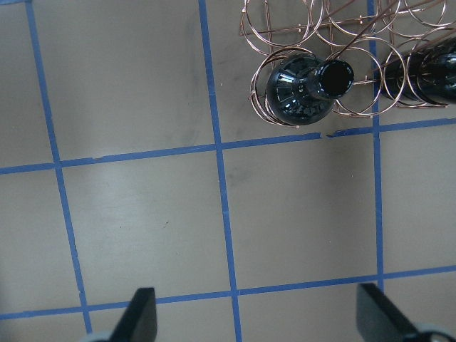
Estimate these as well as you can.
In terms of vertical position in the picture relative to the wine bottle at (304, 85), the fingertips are further down.
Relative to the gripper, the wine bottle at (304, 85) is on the right.
